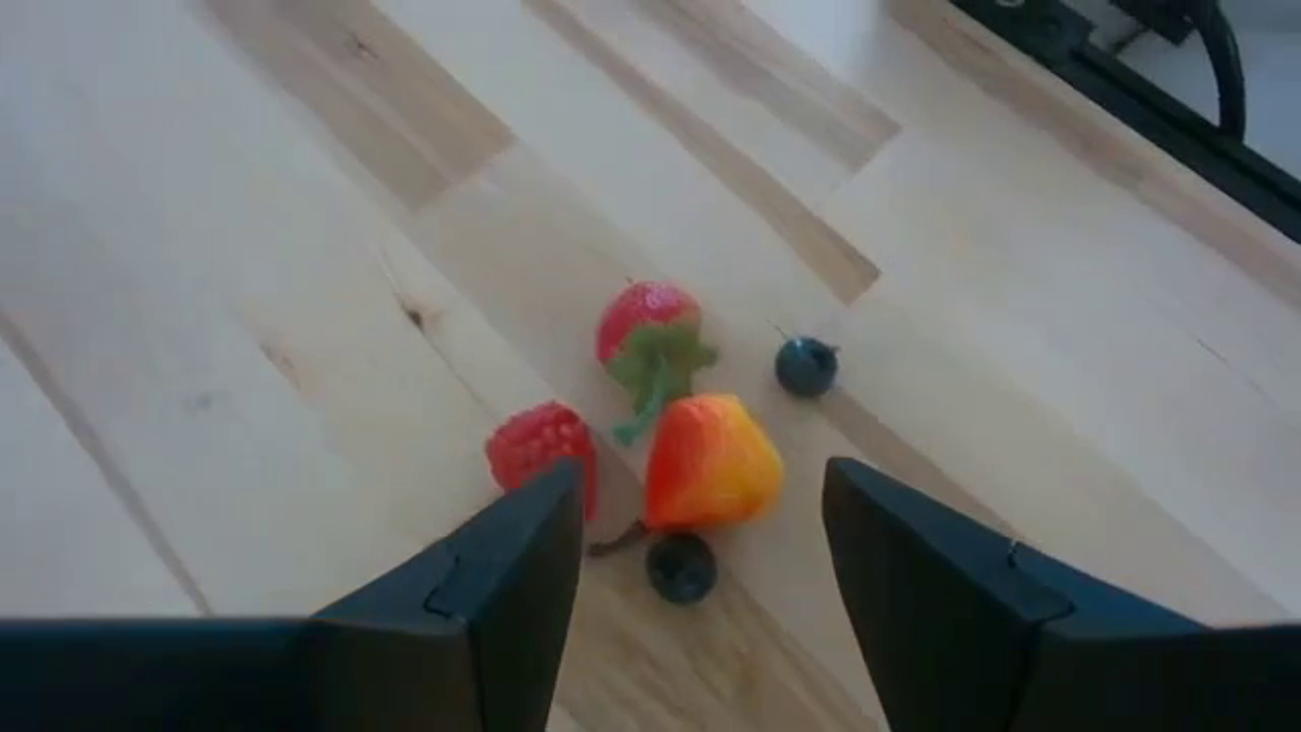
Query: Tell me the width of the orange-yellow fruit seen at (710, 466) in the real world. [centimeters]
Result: 2.8 cm
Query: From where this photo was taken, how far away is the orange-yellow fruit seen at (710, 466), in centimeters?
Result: 13.0 cm
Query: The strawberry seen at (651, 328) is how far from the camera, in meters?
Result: 0.147 m
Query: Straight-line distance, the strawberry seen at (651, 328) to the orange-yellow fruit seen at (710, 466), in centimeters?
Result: 3.5 cm
